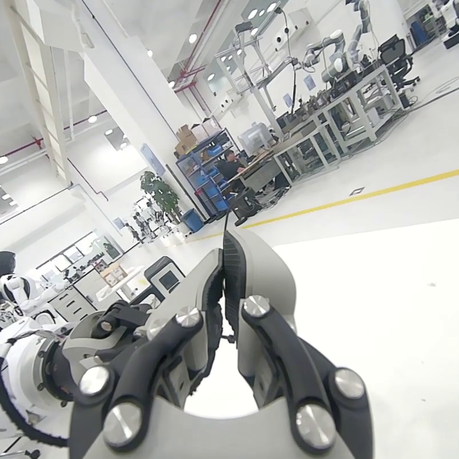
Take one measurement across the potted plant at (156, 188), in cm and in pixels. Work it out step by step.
Physical size ≈ 128.0 cm
Edge pixels: (143, 174), (181, 215)
Apparent size = √((181 - 143)² + (215 - 174)²) = 56 px
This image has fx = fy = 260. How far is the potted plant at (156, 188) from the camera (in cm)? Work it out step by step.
Depth = focal length × physical size / apparent size = 260 × 128.0 / 56 = 594.3 cm
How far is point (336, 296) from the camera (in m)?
0.485
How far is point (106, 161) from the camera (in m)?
6.621
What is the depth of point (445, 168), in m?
1.960
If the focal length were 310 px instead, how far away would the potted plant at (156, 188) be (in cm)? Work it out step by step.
Depth = focal length × physical size / apparent size = 310 × 128.0 / 56 = 708.6 cm
